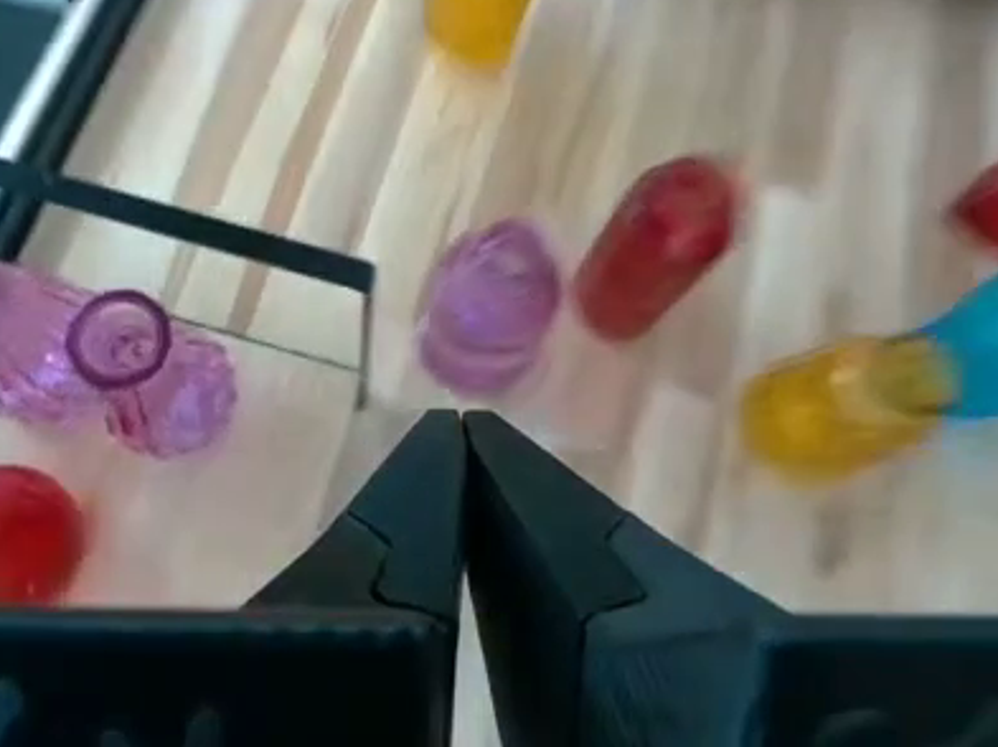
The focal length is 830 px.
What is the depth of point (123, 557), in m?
0.373
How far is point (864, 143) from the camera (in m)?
0.512
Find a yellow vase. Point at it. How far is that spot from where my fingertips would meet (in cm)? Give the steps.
Where the fingertips would meet: pixel (469, 447), depth ≈ 11.0 cm
Yellow vase: pixel (841, 402), depth ≈ 37.1 cm
Forward = object depth - fingertip depth = 37.1 - 11.0 = 26.1 cm
Right of the fingertips ≈ 19.4 cm
Down from the fingertips ≈ 2.6 cm
Distance = √(forward² + right² + down²) = √(26.1² + 19.4² + 2.6²) = 32.6 cm
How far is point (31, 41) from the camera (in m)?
1.506
